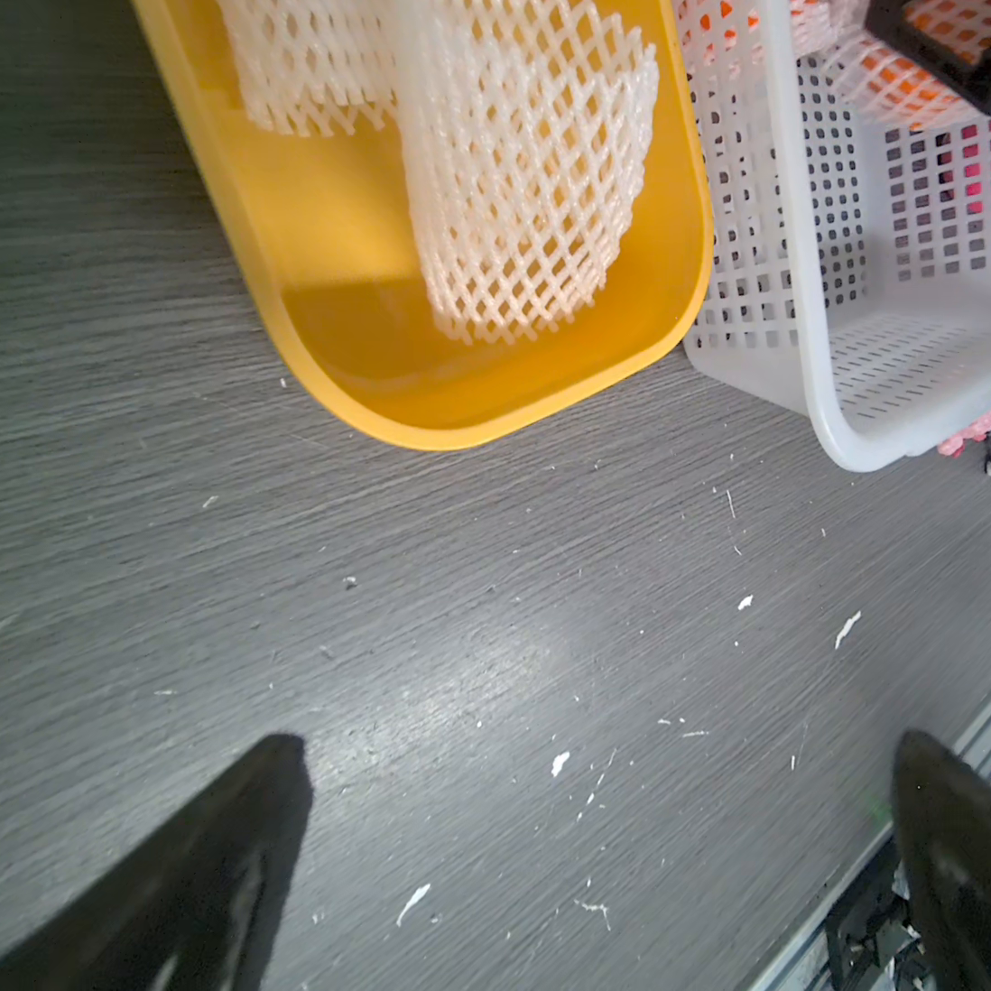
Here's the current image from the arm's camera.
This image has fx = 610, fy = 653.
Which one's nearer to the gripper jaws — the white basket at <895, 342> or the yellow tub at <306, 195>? yellow tub
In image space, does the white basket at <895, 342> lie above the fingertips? yes
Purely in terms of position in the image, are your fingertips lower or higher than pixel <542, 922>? higher
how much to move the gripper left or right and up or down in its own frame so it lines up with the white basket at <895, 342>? right: 0.179 m and down: 0.027 m
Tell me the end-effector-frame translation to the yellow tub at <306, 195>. left: 0.094 m, up: 0.062 m and forward: 0.155 m
